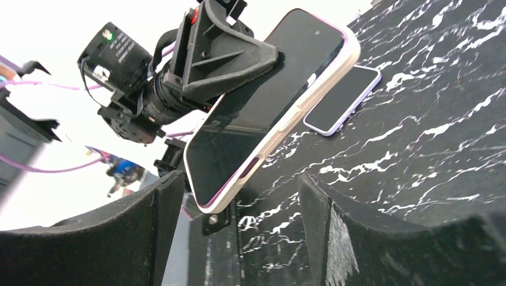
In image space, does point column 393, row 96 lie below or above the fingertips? Point column 393, row 96 appears above the fingertips in the picture.
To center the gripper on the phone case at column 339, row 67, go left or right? The phone case at column 339, row 67? right.
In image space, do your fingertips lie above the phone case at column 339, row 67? No.
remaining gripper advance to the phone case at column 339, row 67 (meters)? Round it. 0.03 meters or so.
